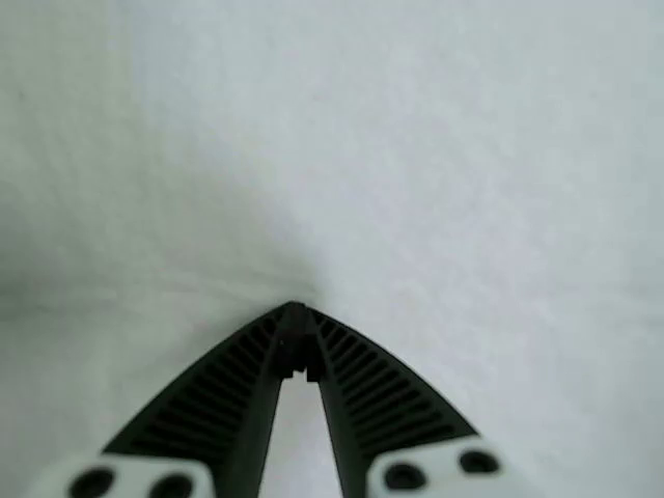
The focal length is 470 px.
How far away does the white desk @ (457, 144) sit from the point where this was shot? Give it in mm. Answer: 113 millimetres
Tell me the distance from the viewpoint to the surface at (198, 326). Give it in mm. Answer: 124 millimetres
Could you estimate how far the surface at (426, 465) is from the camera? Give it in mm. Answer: 75 millimetres
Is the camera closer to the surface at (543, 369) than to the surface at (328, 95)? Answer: no
